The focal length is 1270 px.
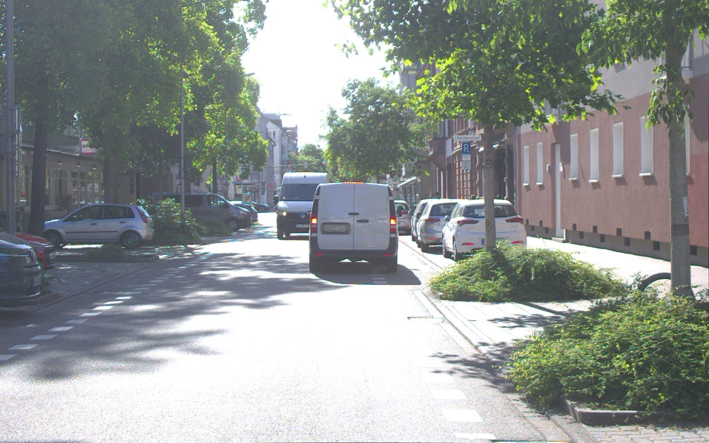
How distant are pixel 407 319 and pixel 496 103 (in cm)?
419

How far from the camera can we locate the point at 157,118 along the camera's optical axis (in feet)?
158

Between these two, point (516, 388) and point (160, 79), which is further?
point (160, 79)

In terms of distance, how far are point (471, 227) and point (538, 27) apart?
20054 mm

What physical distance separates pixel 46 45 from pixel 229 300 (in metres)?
13.2

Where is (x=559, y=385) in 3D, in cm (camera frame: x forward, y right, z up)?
(950, 156, -126)

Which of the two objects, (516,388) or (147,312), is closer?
(516,388)

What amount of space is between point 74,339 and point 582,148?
25164 mm

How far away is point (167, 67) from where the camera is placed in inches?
1577

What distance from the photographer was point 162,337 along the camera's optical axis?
14703mm

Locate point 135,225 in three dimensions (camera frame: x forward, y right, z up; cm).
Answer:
(4026, -688, -28)

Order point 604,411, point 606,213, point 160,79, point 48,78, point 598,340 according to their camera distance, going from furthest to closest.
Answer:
1. point 160,79
2. point 606,213
3. point 48,78
4. point 598,340
5. point 604,411

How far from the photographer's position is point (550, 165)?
1709 inches

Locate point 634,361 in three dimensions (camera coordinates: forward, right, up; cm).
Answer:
(925, 207, -105)

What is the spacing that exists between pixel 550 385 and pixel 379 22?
9.66 m

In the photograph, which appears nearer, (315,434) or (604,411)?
(315,434)

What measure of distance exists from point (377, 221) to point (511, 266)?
21.1 ft

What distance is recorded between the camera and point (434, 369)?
39.0 feet

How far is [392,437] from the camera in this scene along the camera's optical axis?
27.4 feet

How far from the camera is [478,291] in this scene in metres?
19.6

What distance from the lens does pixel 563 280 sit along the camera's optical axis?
19.3 m

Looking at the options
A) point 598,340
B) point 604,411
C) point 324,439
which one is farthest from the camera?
point 598,340

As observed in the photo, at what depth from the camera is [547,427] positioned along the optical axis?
8.81 metres
